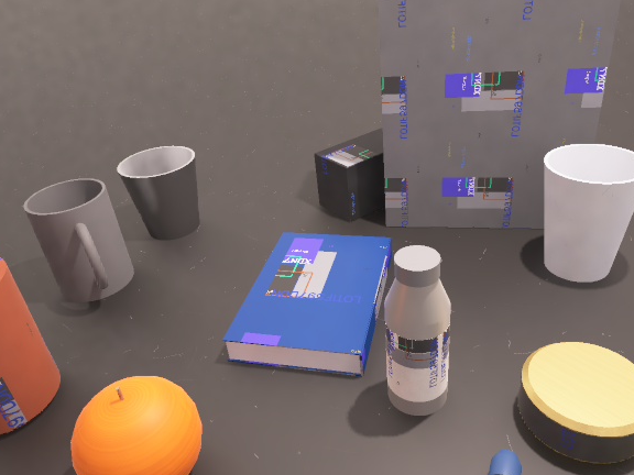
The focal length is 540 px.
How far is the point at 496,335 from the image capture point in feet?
1.517

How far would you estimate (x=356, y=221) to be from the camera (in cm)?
65.1

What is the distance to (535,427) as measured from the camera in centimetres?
36.7

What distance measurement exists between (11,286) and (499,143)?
1.515ft

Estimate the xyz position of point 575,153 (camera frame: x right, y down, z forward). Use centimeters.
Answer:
(24.7, -8.1, 51.5)

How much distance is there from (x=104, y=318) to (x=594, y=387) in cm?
43.7

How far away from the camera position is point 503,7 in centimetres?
48.7

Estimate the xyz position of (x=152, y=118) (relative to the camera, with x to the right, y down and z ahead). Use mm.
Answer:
(-326, -237, 1073)

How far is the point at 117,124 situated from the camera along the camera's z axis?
1059 mm

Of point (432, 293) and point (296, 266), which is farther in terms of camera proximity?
point (296, 266)

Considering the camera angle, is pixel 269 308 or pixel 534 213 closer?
pixel 269 308

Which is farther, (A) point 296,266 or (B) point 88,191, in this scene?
(B) point 88,191

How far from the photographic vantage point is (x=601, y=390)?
35.9 centimetres

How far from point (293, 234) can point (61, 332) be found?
252 mm

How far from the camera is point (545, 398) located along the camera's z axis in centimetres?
35.9

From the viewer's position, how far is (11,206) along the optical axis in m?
0.785

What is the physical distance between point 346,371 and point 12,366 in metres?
0.255
